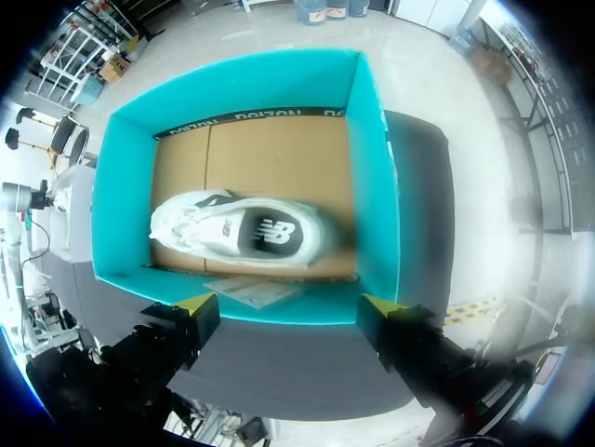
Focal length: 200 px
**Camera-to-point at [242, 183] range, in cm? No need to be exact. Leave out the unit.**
31

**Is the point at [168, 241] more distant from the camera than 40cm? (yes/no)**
no

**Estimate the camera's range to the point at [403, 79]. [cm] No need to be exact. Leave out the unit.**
29

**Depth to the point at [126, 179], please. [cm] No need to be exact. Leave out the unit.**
26

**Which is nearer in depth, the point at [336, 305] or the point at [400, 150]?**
point at [336, 305]

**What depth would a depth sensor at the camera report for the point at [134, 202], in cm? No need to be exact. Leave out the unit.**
29

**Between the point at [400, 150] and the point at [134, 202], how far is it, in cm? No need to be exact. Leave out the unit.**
50

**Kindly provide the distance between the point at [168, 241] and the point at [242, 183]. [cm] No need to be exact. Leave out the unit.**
15

